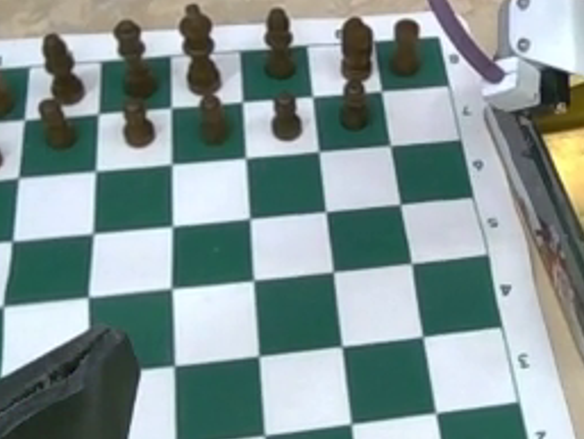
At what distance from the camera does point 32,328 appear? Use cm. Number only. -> 45.7
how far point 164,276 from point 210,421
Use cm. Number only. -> 7.6
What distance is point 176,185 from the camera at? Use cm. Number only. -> 49.6
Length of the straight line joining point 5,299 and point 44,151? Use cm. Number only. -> 8.4
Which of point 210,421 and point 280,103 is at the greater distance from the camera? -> point 280,103
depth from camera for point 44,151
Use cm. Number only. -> 51.2
